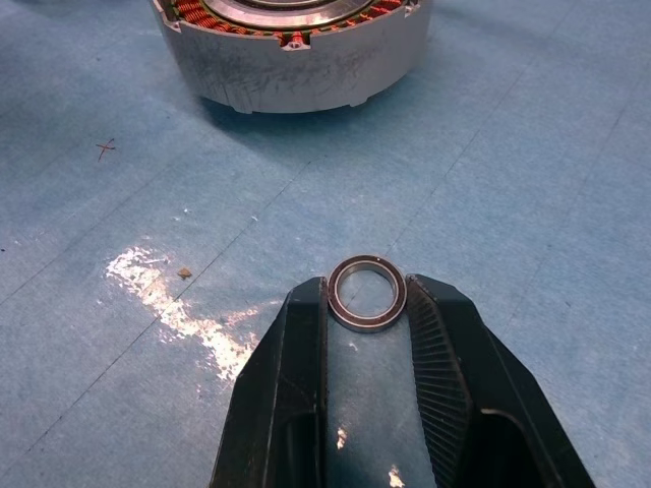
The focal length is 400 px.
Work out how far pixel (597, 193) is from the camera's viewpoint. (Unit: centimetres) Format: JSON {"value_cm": 12.3}
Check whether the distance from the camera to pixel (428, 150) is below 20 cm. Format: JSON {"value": true}
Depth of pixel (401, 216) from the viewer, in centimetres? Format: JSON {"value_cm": 11.9}
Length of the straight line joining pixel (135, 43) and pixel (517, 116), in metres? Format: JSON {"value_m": 0.153}
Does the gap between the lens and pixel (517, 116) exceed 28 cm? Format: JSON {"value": false}
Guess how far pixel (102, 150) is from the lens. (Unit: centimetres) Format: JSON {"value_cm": 13.4}
